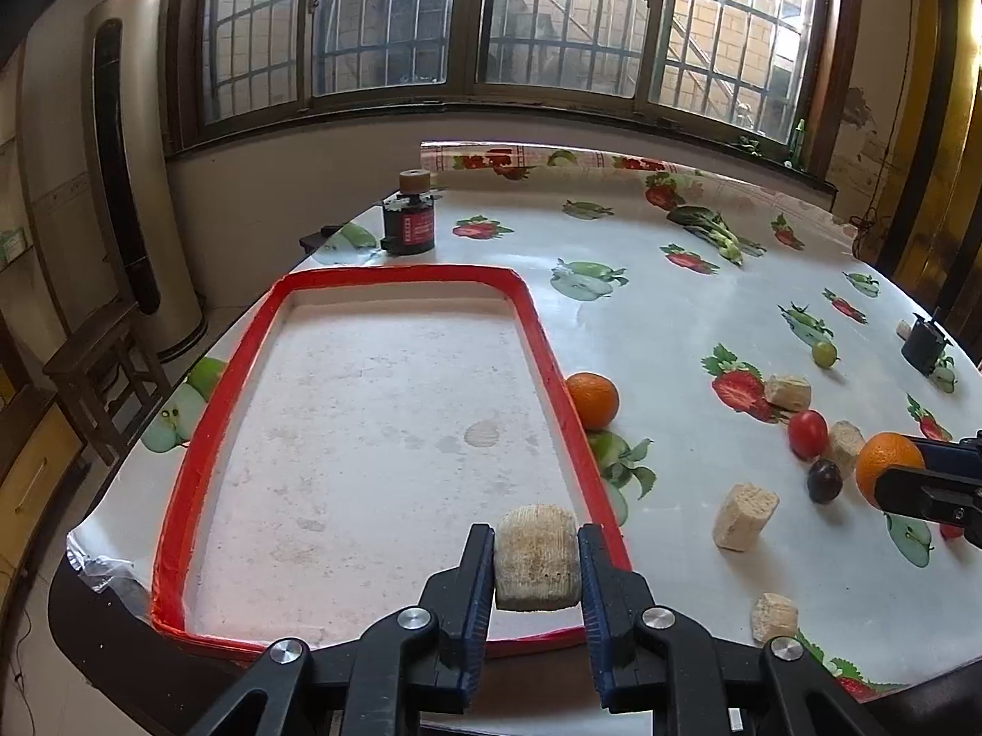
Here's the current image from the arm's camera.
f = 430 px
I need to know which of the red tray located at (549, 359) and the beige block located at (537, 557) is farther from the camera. red tray
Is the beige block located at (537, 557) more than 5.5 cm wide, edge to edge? no
